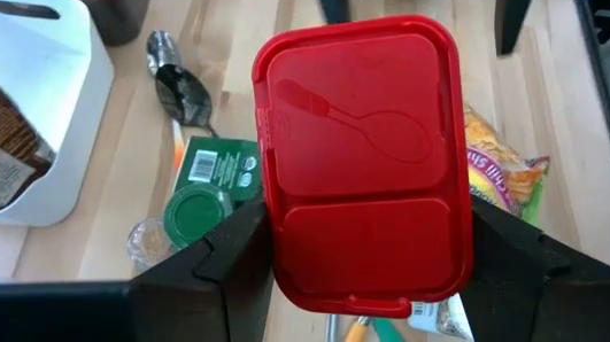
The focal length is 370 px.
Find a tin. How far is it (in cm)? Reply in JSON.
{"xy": [363, 147], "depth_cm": 8.3}
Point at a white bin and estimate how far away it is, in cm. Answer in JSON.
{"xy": [58, 78], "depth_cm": 37.7}
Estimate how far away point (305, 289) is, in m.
0.09
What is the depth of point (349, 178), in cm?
8.4
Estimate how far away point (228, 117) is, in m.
0.39
